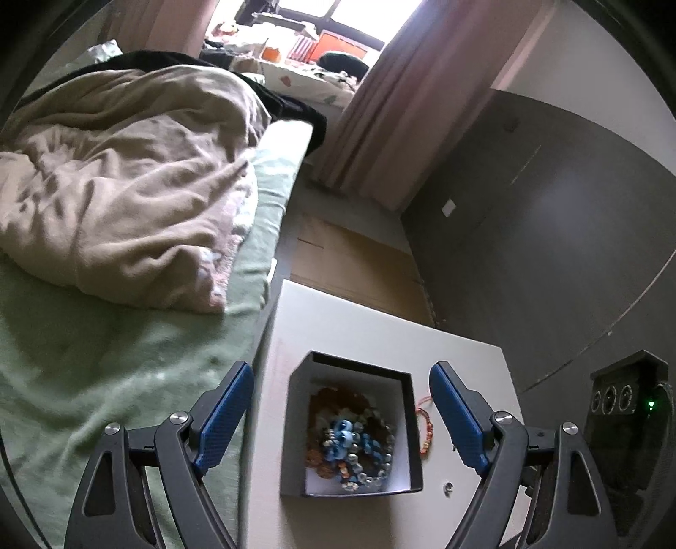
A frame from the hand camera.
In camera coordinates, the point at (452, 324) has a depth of one hundred three centimetres.
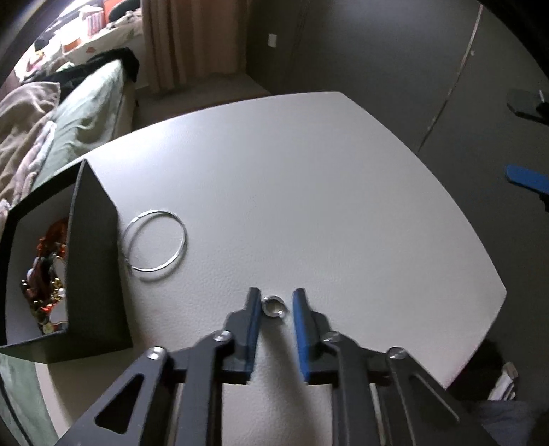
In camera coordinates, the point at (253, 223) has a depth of fifteen centimetres.
